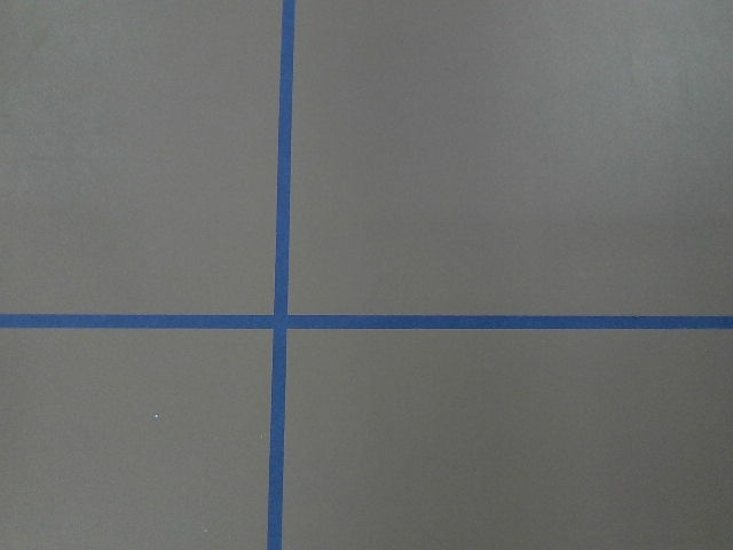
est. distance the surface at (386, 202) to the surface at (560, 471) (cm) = 24
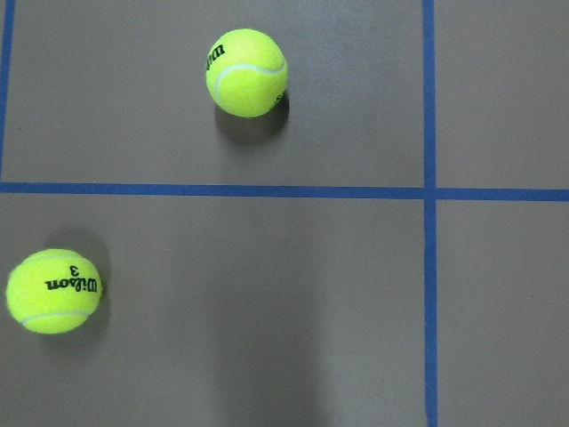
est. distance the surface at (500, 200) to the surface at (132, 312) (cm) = 34
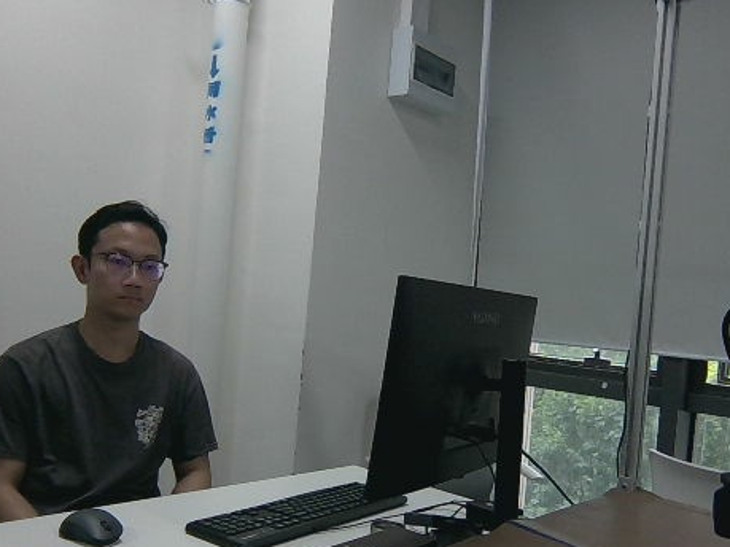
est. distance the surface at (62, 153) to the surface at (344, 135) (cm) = 87
